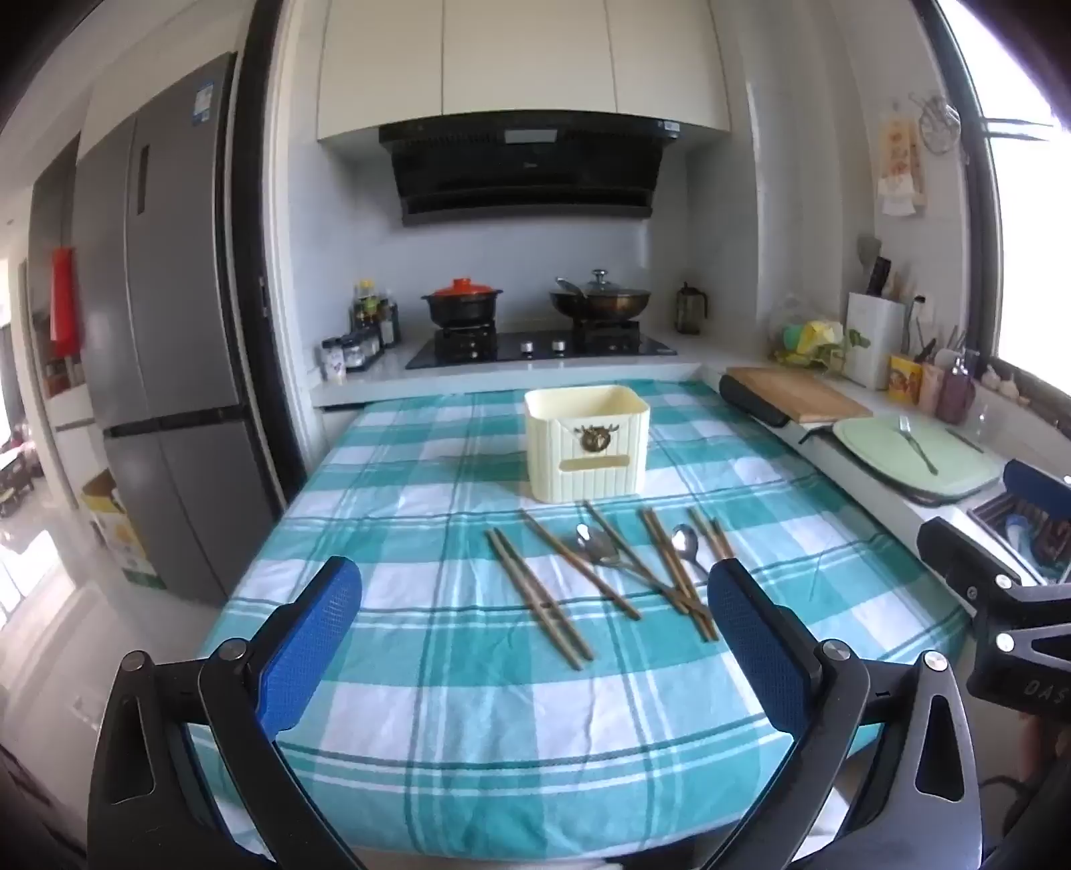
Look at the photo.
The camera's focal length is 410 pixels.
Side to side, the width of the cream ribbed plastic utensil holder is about 16.1 centimetres.
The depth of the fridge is 82.2 centimetres.
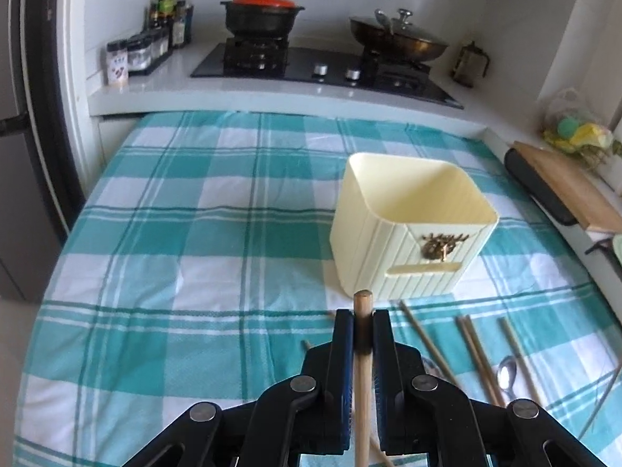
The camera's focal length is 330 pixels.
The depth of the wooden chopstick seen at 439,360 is 33.5 centimetres.
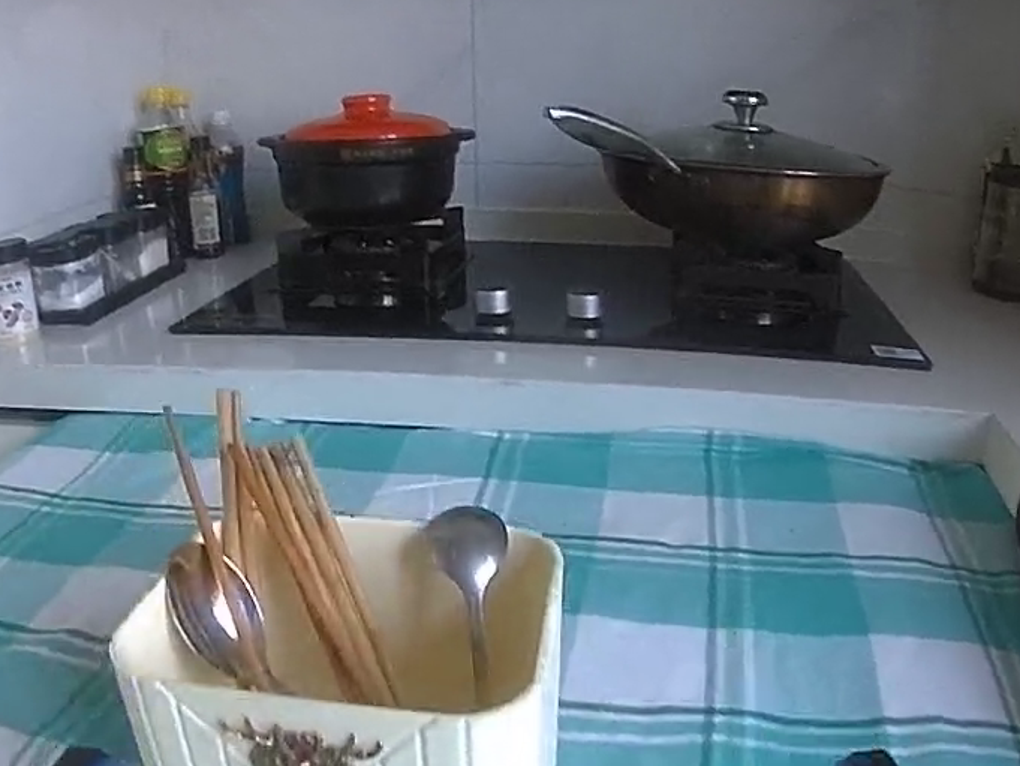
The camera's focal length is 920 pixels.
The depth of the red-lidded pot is 93.9 centimetres.
